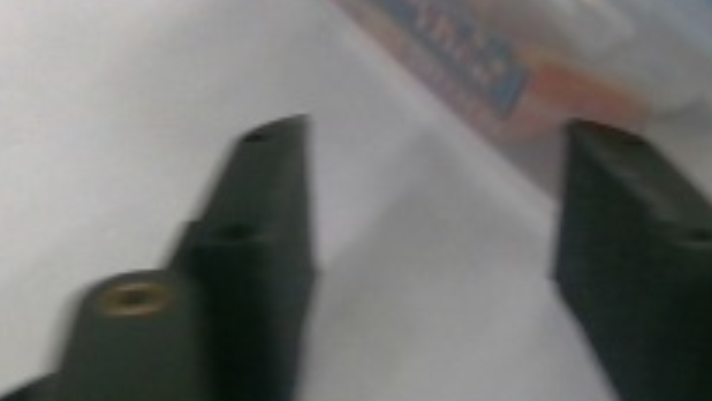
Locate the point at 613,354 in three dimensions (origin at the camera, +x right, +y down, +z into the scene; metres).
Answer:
(0.032, 0.019, 0.092)

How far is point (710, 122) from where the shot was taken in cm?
8.4

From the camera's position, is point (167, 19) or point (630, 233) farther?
point (167, 19)

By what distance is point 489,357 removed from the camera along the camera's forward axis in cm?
12.8

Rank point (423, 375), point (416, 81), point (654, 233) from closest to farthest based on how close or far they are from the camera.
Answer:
point (654, 233), point (423, 375), point (416, 81)

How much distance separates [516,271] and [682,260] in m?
0.060

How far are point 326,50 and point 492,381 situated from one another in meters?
0.072

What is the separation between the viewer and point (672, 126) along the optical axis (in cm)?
8.9

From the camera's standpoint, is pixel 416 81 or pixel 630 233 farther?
pixel 416 81

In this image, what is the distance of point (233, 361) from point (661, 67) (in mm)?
63

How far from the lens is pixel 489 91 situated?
0.416ft

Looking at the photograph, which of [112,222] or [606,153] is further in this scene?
[112,222]

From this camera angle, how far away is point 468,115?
142mm

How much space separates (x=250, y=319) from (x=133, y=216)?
0.198 feet

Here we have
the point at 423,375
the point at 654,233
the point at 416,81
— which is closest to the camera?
the point at 654,233

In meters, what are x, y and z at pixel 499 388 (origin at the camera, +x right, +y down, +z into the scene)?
(0.024, 0.032, 0.126)

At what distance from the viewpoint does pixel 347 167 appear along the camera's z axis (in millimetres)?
141

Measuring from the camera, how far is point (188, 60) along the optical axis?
14.8 cm

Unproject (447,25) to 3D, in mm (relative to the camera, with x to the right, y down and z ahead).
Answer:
(16, -29, 125)

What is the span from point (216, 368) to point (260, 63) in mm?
81

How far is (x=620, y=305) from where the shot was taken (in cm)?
8.9

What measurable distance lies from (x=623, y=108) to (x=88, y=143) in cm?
9.5

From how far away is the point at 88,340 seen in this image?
0.070 metres
